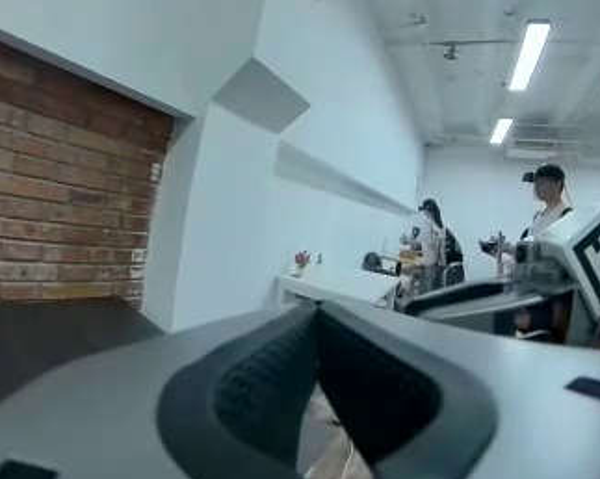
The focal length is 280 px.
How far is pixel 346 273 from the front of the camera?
2.02m

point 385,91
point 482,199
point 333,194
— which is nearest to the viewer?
point 333,194

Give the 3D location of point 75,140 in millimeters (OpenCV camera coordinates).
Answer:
(-668, -252, 665)

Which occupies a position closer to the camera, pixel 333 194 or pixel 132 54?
pixel 132 54

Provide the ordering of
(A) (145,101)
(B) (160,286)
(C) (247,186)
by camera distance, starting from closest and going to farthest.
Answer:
1. (A) (145,101)
2. (B) (160,286)
3. (C) (247,186)

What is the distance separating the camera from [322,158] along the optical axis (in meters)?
1.63

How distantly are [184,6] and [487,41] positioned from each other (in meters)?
2.95

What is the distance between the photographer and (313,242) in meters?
2.09

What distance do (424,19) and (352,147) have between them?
1.45 meters

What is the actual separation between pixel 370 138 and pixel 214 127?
181.8 centimetres

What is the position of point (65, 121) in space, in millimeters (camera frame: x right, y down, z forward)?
(-682, -295, 624)

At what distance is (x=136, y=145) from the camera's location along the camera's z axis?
839 millimetres

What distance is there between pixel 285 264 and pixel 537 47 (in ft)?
9.17

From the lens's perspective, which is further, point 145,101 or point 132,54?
point 145,101

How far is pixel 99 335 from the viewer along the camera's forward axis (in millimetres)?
655

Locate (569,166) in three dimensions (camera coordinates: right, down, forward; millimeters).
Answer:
(5068, -1048, 3901)

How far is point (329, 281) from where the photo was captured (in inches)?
69.84

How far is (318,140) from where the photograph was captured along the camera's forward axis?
155.6cm

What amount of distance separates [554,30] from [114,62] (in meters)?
3.55

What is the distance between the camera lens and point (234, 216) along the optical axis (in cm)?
105.2

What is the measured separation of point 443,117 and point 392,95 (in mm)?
1819

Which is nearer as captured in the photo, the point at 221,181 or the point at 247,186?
the point at 221,181

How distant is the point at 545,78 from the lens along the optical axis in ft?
7.93
